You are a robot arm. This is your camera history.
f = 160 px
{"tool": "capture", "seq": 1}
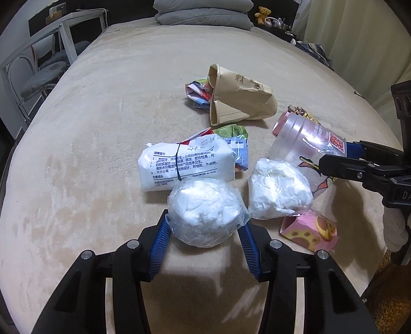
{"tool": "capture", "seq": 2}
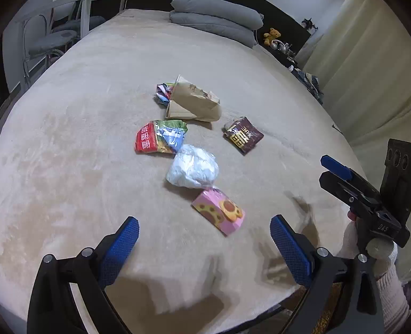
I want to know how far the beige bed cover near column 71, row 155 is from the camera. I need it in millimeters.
162
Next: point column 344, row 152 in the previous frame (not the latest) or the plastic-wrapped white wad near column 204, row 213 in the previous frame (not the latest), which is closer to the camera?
plastic-wrapped white wad near column 204, row 213 in the previous frame (not the latest)
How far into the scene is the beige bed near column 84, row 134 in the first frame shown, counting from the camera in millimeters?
160
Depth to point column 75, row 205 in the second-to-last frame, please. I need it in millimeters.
121
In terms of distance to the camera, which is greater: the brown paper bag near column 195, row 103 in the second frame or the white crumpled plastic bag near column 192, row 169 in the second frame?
brown paper bag
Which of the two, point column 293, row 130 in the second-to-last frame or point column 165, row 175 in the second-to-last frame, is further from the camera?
point column 293, row 130 in the second-to-last frame
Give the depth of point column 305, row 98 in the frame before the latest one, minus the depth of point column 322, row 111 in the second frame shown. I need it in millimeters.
-508
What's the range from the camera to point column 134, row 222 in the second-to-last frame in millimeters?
125
